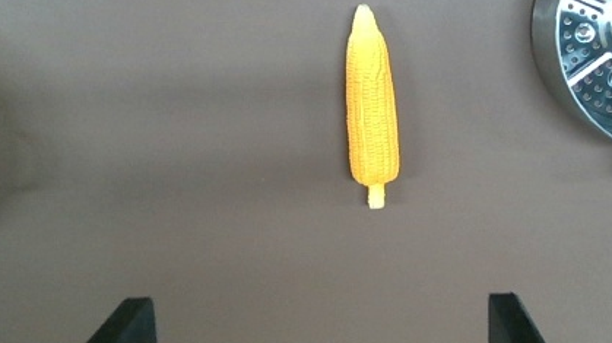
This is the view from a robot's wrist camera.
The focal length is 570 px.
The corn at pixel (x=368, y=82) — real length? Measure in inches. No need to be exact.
8 in

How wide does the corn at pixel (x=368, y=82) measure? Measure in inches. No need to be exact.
2 in

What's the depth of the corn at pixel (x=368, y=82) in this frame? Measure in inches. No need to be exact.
21 in

